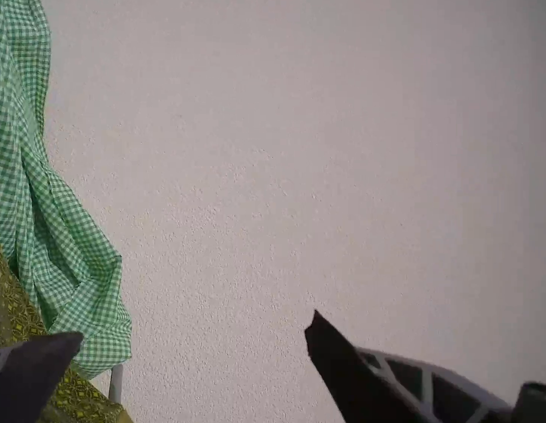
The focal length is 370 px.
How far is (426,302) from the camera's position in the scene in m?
0.650

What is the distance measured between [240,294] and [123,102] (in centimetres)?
31.2

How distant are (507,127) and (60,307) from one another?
0.849m

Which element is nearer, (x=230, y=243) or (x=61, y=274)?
(x=61, y=274)

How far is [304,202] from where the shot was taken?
0.567 metres

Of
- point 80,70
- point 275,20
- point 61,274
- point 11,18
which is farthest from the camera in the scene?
point 275,20

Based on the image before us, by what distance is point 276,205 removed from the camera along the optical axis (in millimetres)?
549

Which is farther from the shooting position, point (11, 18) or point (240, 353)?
point (240, 353)

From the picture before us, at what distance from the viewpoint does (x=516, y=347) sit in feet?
2.441

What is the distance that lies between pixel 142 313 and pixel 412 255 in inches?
17.56

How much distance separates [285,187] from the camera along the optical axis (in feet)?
1.825

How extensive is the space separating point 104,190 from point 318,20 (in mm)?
426

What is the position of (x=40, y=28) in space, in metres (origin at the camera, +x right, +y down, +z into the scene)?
(-0.209, -0.177, 0.301)

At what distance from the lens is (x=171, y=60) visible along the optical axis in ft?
1.644

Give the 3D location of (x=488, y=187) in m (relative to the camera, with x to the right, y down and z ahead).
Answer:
(0.408, -0.048, 0.723)

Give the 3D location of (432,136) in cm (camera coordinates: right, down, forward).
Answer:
(27.8, -13.0, 67.4)

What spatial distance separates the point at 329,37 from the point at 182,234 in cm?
38.9

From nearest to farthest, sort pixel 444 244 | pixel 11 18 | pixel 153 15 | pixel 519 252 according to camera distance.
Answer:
pixel 11 18
pixel 153 15
pixel 444 244
pixel 519 252

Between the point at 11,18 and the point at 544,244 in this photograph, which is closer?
the point at 11,18

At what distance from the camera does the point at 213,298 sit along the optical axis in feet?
1.647

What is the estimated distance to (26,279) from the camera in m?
0.288

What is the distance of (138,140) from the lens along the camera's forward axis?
47.5 centimetres

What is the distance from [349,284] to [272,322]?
138 mm
